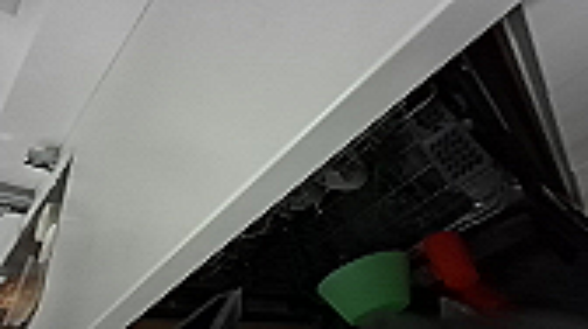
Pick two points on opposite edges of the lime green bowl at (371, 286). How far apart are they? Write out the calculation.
True size ≈ 16.4 cm
Edges: (328, 301), (407, 274)
Size in pixels = √((407 - 328)² + (301 - 274)²) = 83 px
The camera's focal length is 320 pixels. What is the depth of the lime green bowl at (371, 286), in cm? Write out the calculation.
Depth = focal length × true size / size in pixels = 320 × 16.4 / 83 = 63.2 cm
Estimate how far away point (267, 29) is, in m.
0.275
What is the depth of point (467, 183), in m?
0.605
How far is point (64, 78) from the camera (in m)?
0.770
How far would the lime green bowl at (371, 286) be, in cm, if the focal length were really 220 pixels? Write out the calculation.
Depth = focal length × true size / size in pixels = 220 × 16.4 / 83 = 43.5 cm
